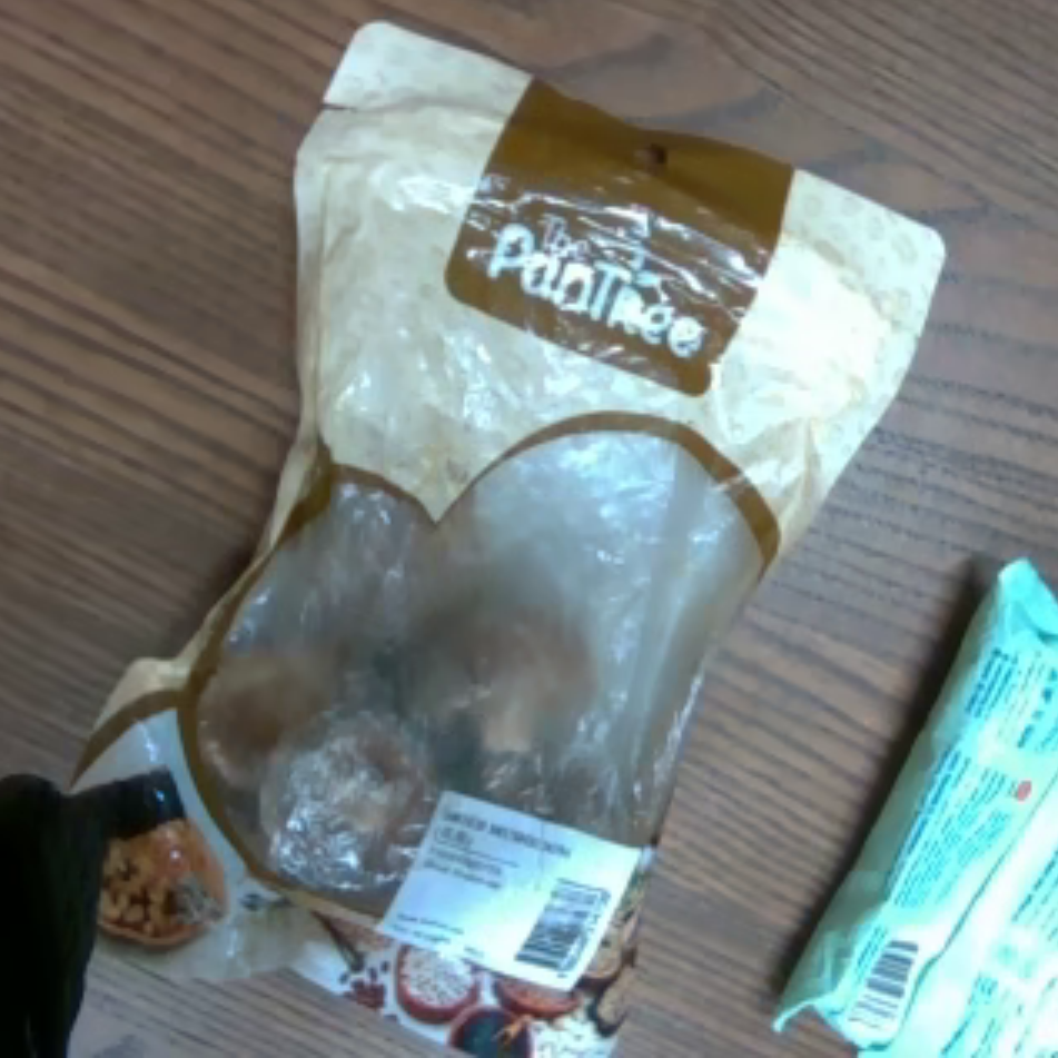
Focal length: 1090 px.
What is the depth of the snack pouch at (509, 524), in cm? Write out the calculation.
Physical span ≈ 21.0 cm
Opposite edges: (342, 992), (650, 131)
Span in pixels = sqrt((650 - 342)^2 + (992 - 131)^2) = 914 px
Distance from the camera = focal length * physical span / span in pixels = 1090 * 21.0 / 914 = 25.0 cm
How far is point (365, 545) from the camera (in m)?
0.23
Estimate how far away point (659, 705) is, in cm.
25.2
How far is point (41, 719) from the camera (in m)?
0.26
